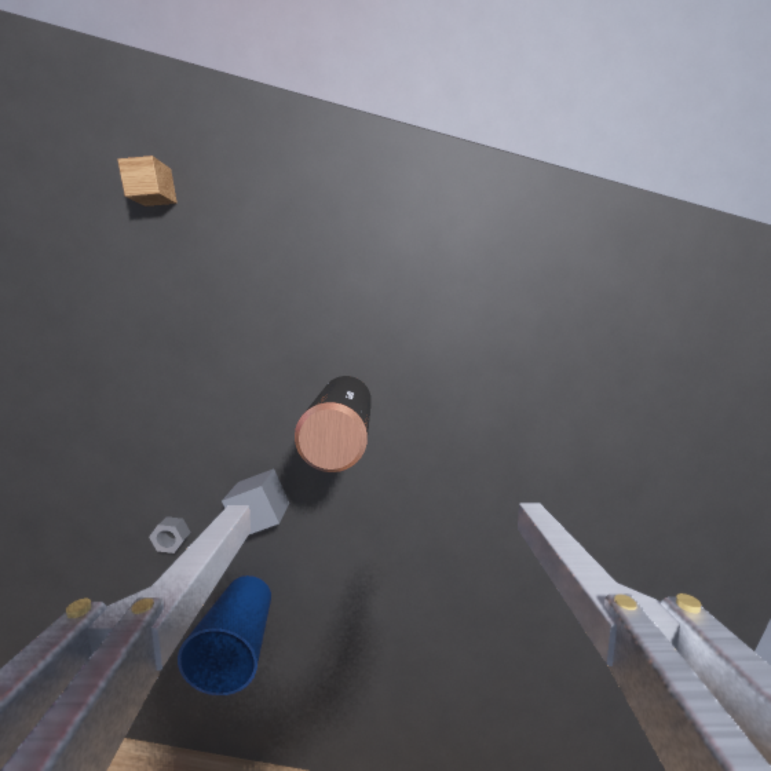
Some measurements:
how much the gripper must go left-right, up-down and front-back for touching the nut?
(a) left 25 centimetres, then down 16 centimetres, then forward 25 centimetres
(b) right 25 centimetres, then down 16 centimetres, then forward 25 centimetres
(c) left 25 centimetres, then up 16 centimetres, then forward 25 centimetres
(d) right 25 centimetres, then up 16 centimetres, then forward 25 centimetres
(a)
how much the gripper must go left-right, up-down and front-back for touching the block @ (x=148, y=181)?
(a) left 21 centimetres, then up 20 centimetres, then forward 22 centimetres
(b) right 21 centimetres, then up 20 centimetres, then forward 22 centimetres
(c) right 21 centimetres, then down 20 centimetres, then forward 22 centimetres
(d) left 21 centimetres, then down 20 centimetres, then forward 22 centimetres
(a)
how much the gripper must go left-right, up-down and front-back for touching the can?
(a) right 3 centimetres, then up 0 centimetres, then forward 12 centimetres
(b) left 3 centimetres, then up 0 centimetres, then forward 12 centimetres
(b)
how much the gripper must go left-right, up-down and front-back for touching the point at (x=99, y=295)?
(a) right 29 centimetres, then up 10 centimetres, then forward 25 centimetres
(b) left 29 centimetres, then up 10 centimetres, then forward 25 centimetres
(c) left 29 centimetres, then down 10 centimetres, then forward 25 centimetres
(d) right 29 centimetres, then down 10 centimetres, then forward 25 centimetres
(b)
how much the gripper must go left-right, up-down and front-back for touching the point at (x=300, y=254)?
(a) right 8 centimetres, then up 14 centimetres, then forward 26 centimetres
(b) left 8 centimetres, then up 14 centimetres, then forward 26 centimetres
(c) right 8 centimetres, then down 14 centimetres, then forward 26 centimetres
(d) left 8 centimetres, then down 14 centimetres, then forward 26 centimetres
(b)
